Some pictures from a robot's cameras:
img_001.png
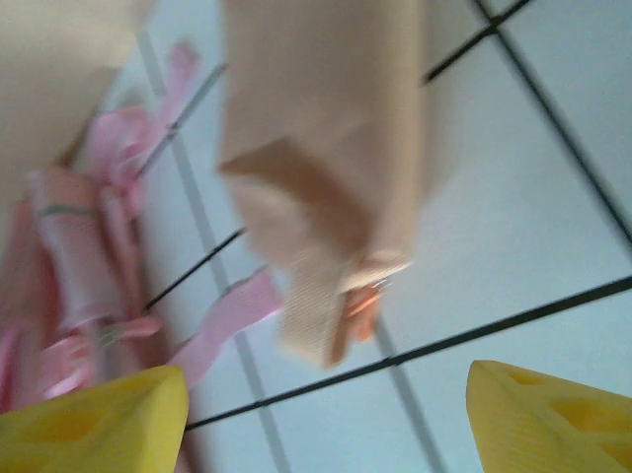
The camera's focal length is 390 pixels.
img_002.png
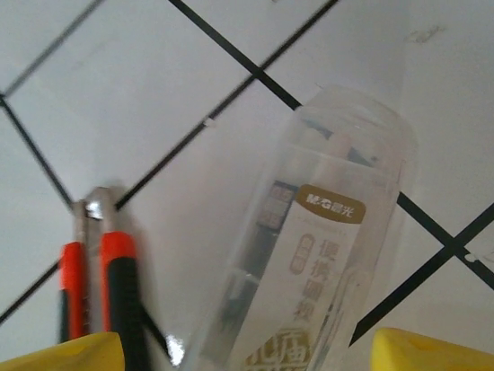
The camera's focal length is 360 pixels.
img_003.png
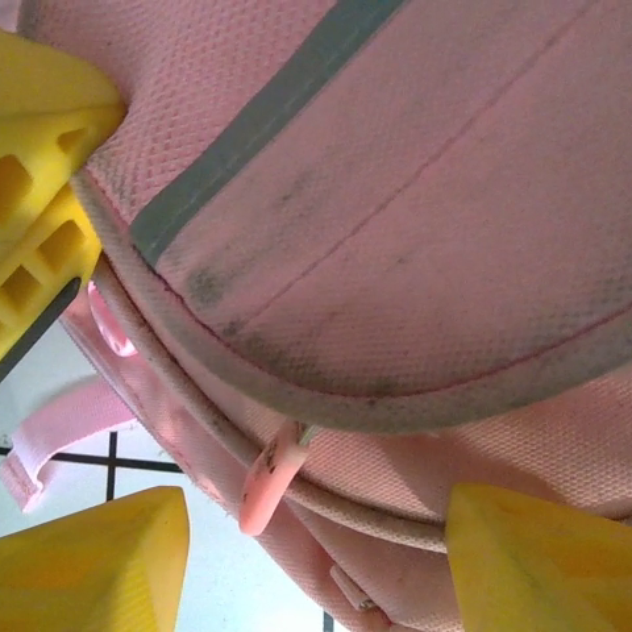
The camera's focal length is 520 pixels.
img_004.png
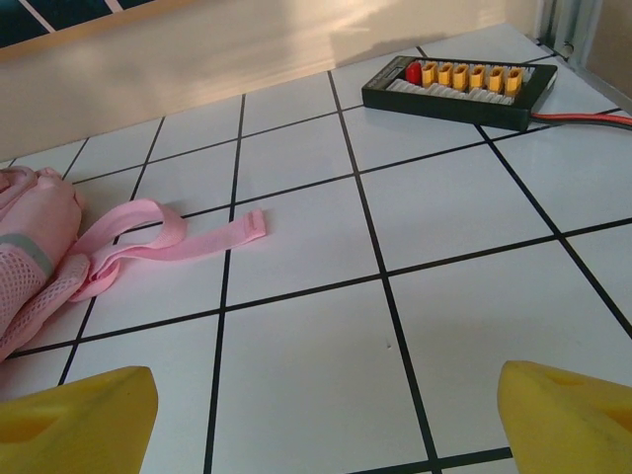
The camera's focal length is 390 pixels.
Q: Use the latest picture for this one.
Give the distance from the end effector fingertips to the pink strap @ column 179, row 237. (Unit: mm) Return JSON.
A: {"result_mm": 227}
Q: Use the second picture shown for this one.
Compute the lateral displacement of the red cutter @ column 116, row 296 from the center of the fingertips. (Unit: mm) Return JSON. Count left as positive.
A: {"left_mm": 46}
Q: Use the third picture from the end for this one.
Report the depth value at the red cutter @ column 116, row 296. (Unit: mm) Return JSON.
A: {"result_mm": 130}
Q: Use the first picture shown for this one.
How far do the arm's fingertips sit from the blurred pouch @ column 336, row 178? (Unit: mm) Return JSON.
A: {"result_mm": 84}
